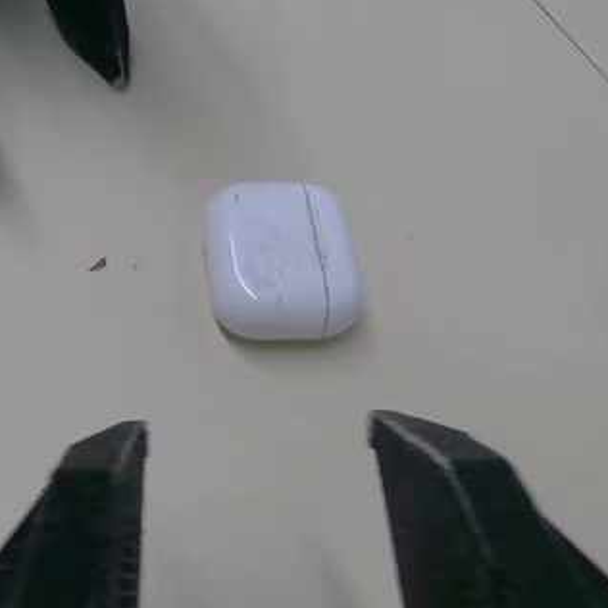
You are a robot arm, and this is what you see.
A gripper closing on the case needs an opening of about 4.2cm.
